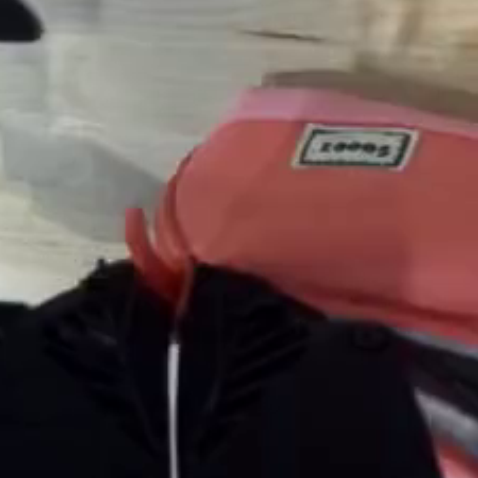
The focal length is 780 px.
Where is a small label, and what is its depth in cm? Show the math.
Location: (336, 145)
Opposite edges: (298, 145), (413, 148)
Size in the image = sqrt((413 - 298)^2 + (148 - 145)^2) = 115 px
Physical size: about 3.5 cm
Distance = focal length * physical size / size in the image = 780 * 3.5 / 115 = 23.7 cm
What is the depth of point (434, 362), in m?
0.246
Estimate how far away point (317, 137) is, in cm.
25.3
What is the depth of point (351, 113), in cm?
25.9
